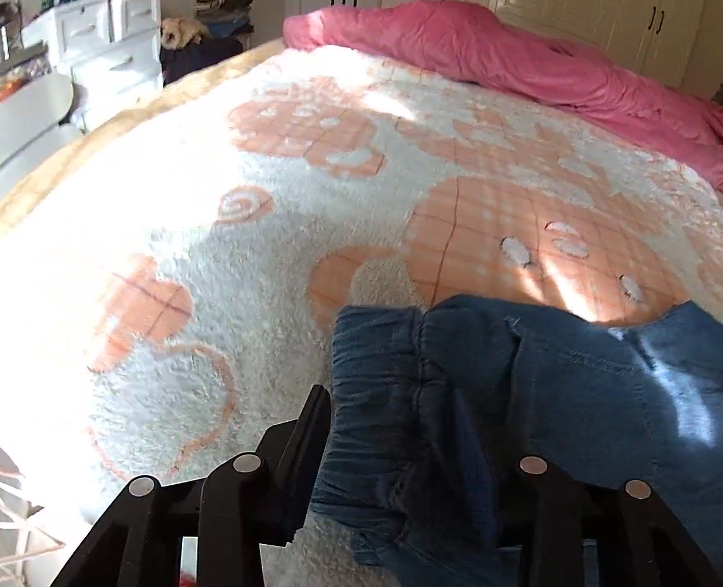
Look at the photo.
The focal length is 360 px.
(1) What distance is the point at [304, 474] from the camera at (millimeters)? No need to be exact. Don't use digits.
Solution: Seventy-nine millimetres.
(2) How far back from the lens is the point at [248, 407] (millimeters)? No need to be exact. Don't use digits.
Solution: One hundred sixty-seven millimetres.
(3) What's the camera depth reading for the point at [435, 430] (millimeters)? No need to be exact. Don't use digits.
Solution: One hundred eighteen millimetres.
